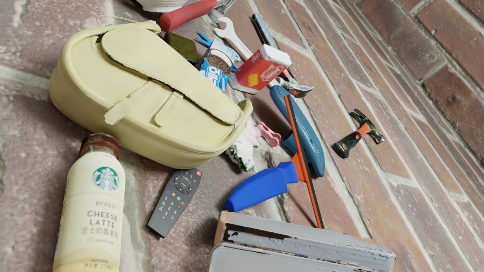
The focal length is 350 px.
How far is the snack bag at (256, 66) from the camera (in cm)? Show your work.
Edge pixels: (239, 91), (280, 50)
Real size parallel to the image plane ≈ 11.9 cm
Size in pixels = √((280 - 239)² + (91 - 50)²) = 58 px
Distance = focal length × real size / size in pixels = 350 × 11.9 / 58 = 71.8 cm
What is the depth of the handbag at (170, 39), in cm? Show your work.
Edge pixels: (99, 15), (198, 60)
Real size parallel to the image plane ≈ 19.3 cm
Size in pixels = √((198 - 99)² + (60 - 15)²) = 109 px
Distance = focal length × real size / size in pixels = 350 × 19.3 / 109 = 62.0 cm
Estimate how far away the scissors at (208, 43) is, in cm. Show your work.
Edge pixels: (197, 31), (238, 67)
Real size parallel to the image plane ≈ 12.2 cm
Size in pixels = √((238 - 197)² + (67 - 31)²) = 55 px
Distance = focal length × real size / size in pixels = 350 × 12.2 / 55 = 77.6 cm
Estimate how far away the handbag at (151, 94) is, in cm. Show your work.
Edge pixels: (70, 37), (215, 157)
Real size parallel to the image plane ≈ 24.2 cm
Size in pixels = √((215 - 70)² + (157 - 37)²) = 188 px
Distance = focal length × real size / size in pixels = 350 × 24.2 / 188 = 45.1 cm
